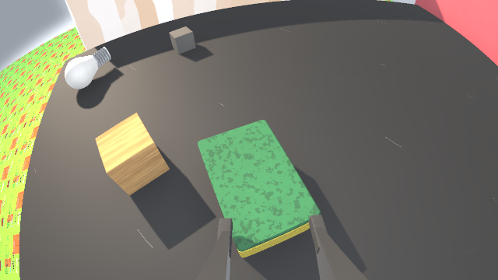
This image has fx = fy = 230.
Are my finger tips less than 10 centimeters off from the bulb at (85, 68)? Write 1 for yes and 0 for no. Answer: 0
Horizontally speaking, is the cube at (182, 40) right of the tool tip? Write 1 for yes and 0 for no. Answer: 0
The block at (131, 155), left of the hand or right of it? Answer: Left.
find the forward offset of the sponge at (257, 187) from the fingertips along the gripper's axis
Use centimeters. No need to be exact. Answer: Approx. 3 centimeters.
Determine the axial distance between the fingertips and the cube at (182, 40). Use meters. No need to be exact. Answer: Approx. 0.25 meters.
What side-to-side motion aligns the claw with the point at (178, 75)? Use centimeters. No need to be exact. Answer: Left by 10 centimeters.
